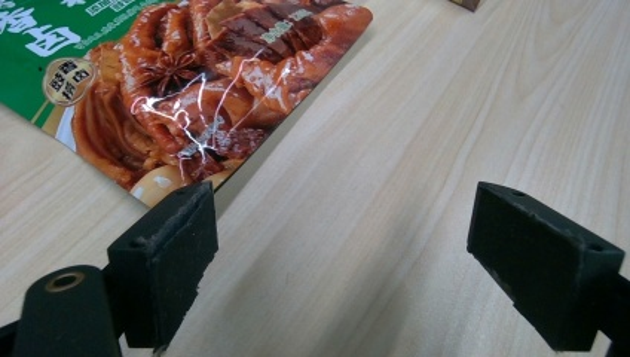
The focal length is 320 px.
The range from the camera to the surface at (450,234) is 134 millimeters.
Relative to the camera, the surface at (173,36) sits at a depth of 165 millimeters.
When the surface at (366,268) and the surface at (170,271) are compared by distance to the camera, the closer is the surface at (170,271).
Comparing the surface at (296,200) with the surface at (314,110), the object at greater depth is the surface at (314,110).
The surface at (268,338) appears at a camera distance of 112 millimeters.
The straight-line distance between the surface at (366,268) and the surface at (268,338) is 44 millimeters.
